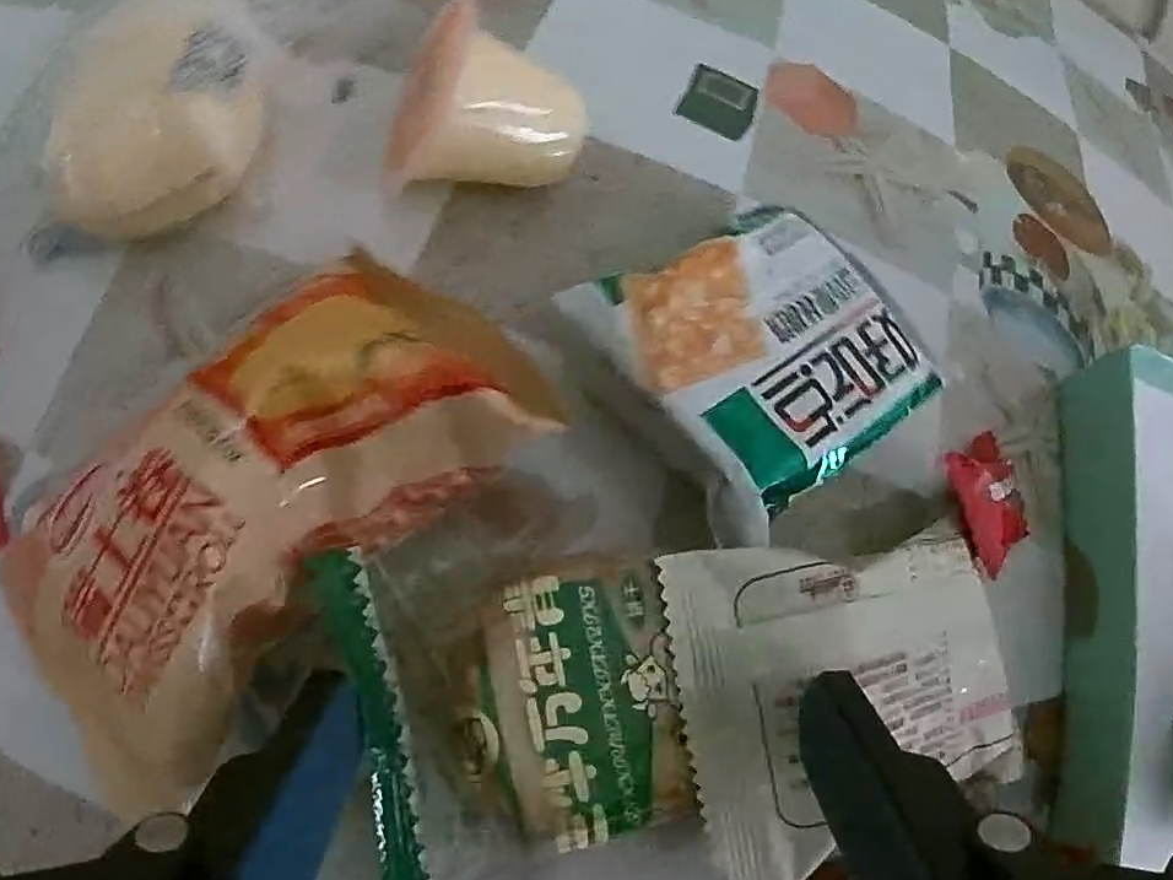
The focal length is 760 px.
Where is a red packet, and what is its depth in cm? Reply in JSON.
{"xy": [984, 478], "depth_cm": 15.8}
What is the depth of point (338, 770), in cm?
9.8
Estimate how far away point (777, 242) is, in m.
0.149
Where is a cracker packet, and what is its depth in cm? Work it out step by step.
Location: (760, 356)
Opposite edges: (673, 262), (844, 466)
Span in the image = sqrt((844 - 673)^2 + (466 - 262)^2) = 266 px
Actual span: about 5.1 cm
Depth = focal length * actual span / span in the image = 760 * 5.1 / 266 = 14.6 cm
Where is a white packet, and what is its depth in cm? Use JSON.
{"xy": [760, 621], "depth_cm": 12.9}
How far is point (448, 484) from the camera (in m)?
0.115
